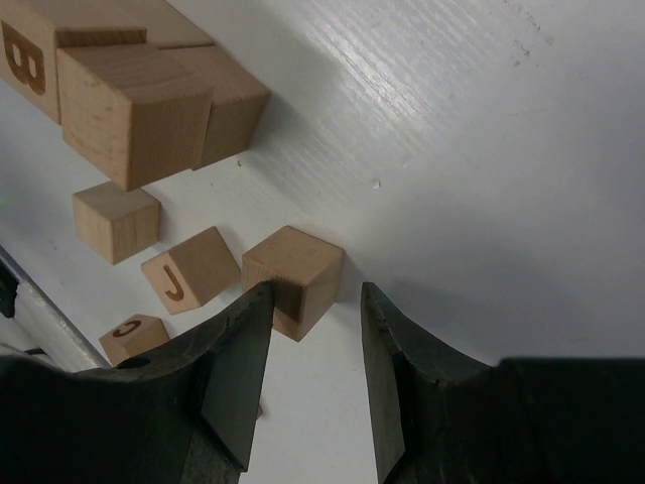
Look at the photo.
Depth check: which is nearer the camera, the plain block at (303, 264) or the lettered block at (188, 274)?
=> plain block
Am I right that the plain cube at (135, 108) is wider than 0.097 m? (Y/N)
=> N
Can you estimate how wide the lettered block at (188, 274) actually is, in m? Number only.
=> 0.040
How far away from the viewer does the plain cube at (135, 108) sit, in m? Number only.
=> 0.100
